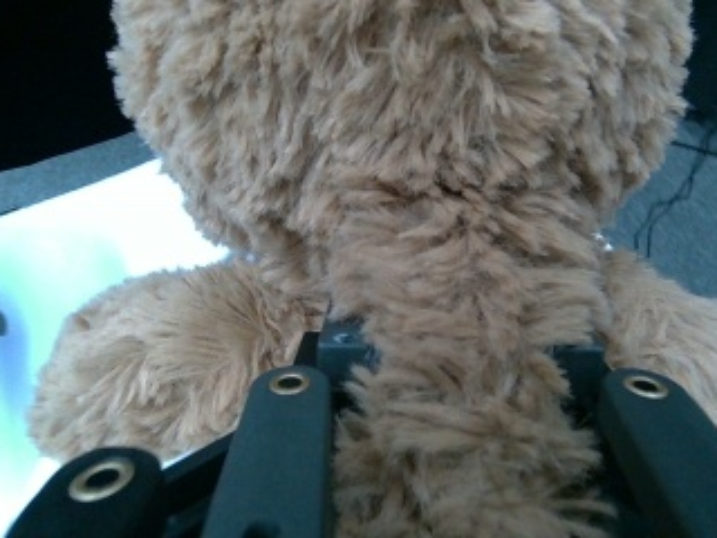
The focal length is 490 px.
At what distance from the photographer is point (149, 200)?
0.482m

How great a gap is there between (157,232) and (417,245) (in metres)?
0.429

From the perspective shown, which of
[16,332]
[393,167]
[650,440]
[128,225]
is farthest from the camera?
[128,225]

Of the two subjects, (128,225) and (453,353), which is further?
(128,225)

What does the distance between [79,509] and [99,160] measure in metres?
1.539

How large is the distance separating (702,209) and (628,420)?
5.146ft

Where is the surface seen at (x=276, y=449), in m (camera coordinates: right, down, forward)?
(-0.010, 0.022, 0.061)

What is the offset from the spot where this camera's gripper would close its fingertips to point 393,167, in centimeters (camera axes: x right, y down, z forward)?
(-1.0, -2.4, -3.0)

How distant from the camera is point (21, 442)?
1.230ft

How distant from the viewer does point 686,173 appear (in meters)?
1.371

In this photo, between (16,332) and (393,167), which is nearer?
(393,167)

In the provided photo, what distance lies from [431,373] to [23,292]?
0.472m

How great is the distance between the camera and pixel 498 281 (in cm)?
7.8

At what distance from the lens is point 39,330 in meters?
0.420

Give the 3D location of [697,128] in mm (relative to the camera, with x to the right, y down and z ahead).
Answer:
(1066, -440, 1452)

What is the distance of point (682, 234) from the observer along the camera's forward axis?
1271 millimetres

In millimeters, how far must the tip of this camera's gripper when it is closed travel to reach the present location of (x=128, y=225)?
427

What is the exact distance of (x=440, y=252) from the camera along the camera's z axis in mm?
81

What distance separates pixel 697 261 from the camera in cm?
122.7

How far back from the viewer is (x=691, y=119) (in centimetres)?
147.4

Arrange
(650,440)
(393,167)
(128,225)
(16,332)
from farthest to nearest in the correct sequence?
1. (128,225)
2. (16,332)
3. (393,167)
4. (650,440)

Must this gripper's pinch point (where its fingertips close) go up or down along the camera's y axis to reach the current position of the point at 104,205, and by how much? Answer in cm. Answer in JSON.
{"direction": "up", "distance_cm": 6.8}

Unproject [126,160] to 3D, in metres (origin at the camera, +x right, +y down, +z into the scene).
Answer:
(-0.639, -0.301, 1.389)

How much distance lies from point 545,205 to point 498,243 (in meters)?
0.010

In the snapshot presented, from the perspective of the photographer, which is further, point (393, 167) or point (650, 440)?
point (393, 167)

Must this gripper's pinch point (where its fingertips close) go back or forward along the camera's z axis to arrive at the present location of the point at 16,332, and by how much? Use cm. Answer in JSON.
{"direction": "forward", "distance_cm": 30.8}
